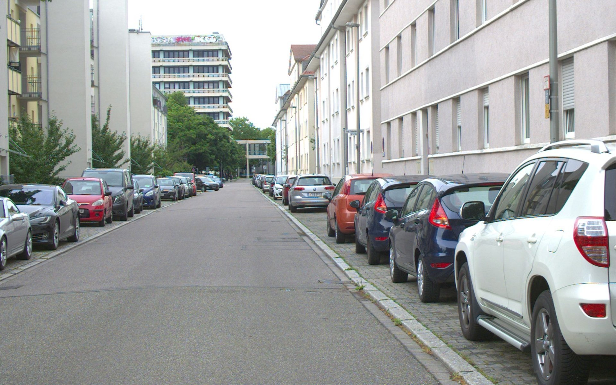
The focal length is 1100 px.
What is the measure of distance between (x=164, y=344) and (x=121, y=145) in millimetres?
66272

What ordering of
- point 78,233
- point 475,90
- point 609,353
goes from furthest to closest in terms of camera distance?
point 475,90 → point 78,233 → point 609,353

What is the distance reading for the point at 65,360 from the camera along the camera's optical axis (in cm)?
921

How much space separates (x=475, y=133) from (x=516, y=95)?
448cm

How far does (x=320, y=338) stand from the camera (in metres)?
10.4

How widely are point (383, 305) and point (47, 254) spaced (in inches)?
430

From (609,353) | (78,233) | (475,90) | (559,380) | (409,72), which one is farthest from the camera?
(409,72)

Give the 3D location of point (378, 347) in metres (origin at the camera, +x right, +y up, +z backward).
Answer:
(0.64, -1.40, -9.75)

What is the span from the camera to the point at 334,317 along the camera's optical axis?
1180cm

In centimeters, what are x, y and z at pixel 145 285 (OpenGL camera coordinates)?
(-222, -133, -1524)

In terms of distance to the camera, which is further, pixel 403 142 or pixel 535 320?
pixel 403 142

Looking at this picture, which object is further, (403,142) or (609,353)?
(403,142)

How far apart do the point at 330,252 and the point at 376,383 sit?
528 inches

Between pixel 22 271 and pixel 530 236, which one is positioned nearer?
pixel 530 236

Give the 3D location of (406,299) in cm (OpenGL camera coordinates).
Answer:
(120, -132, -1321)

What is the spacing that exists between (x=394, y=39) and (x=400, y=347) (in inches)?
1425

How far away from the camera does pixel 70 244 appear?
997 inches

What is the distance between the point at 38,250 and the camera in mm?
22043

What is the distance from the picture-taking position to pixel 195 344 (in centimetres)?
1000

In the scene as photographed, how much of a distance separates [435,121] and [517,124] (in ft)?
39.0

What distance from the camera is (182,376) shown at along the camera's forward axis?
8.39 meters

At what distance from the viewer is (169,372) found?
850cm

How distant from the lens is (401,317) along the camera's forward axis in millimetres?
11807
